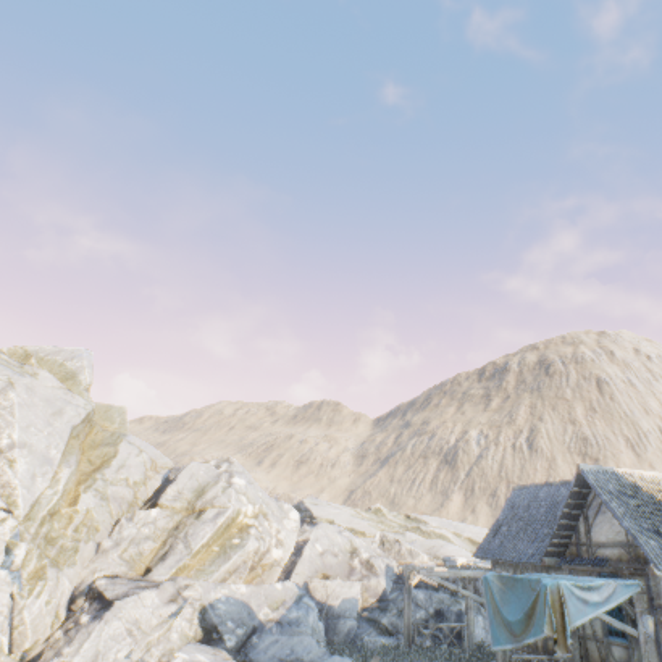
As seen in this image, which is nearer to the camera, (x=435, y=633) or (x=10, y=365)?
(x=435, y=633)

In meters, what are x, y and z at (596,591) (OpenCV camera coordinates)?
(7.50, 7.12, 14.59)

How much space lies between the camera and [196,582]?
73.5 ft

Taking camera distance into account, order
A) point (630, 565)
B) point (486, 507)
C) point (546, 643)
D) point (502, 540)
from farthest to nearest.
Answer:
point (486, 507) > point (502, 540) > point (546, 643) > point (630, 565)

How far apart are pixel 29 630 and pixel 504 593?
15728mm

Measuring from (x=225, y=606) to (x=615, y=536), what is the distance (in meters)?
14.4

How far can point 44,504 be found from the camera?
23.3m

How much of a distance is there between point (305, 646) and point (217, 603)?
3940 millimetres

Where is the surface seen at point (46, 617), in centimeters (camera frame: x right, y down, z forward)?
(-953, 962, 2089)

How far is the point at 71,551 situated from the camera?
916 inches

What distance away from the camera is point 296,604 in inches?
884

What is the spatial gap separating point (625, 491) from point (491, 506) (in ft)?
204

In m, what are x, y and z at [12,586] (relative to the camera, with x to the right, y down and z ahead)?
(-10.67, 8.52, 20.82)

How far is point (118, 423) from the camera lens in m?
35.1

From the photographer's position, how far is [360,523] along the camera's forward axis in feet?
127

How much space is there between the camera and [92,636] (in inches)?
786

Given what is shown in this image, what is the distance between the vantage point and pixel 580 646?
17.4 m

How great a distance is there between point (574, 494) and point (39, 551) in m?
19.9

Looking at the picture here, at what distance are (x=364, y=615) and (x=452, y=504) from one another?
56983mm

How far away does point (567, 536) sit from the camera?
1860 cm

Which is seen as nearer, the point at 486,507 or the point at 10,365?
the point at 10,365

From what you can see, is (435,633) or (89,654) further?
(435,633)

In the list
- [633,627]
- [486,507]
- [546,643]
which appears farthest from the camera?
[486,507]
